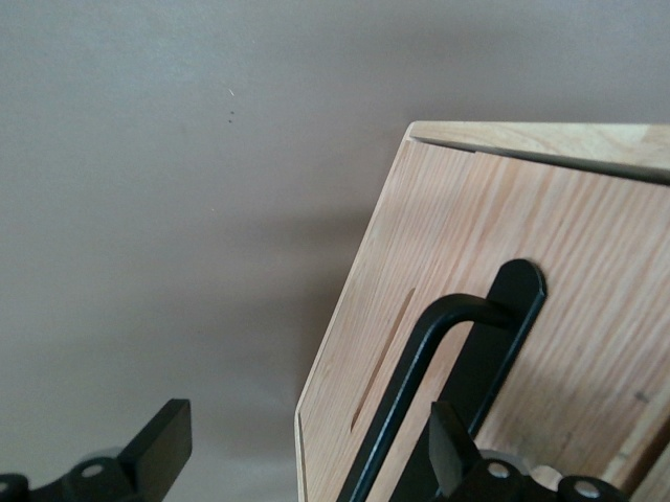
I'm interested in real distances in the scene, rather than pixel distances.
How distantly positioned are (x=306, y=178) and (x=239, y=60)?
0.111 meters

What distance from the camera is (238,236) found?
380 mm

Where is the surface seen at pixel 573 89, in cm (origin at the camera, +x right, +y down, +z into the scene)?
(22.2, -15.8, 38.1)

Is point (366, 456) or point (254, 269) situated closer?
point (366, 456)

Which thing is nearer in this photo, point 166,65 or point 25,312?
point 166,65

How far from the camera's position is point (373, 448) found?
0.154m

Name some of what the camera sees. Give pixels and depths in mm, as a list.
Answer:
- top drawer (544, 345): 137 mm
- black bar handle (404, 386): 147 mm

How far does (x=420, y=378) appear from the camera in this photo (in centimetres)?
14.7

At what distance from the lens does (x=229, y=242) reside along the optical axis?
0.381m

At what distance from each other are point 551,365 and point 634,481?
0.036m

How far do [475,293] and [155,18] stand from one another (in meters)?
0.315

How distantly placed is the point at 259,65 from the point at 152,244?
0.605ft

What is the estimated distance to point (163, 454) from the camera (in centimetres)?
12.5

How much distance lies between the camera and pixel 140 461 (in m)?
0.112

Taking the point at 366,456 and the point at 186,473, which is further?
the point at 186,473

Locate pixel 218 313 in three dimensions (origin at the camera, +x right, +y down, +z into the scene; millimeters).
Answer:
(-119, 56, 403)

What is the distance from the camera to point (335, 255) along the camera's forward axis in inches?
15.80

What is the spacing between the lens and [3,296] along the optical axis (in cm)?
36.6
